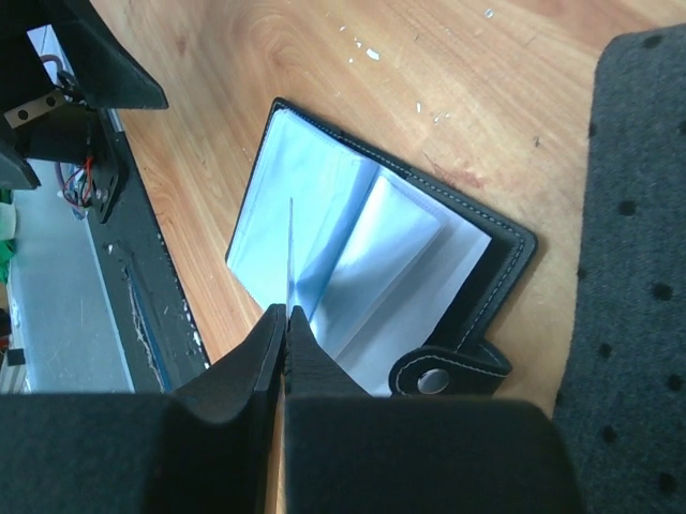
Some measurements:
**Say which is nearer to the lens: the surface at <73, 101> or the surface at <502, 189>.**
That would be the surface at <502, 189>.

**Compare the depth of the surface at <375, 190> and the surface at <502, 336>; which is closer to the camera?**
It's the surface at <502, 336>.

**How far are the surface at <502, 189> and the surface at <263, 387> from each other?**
About 11.9 cm, straight-line.

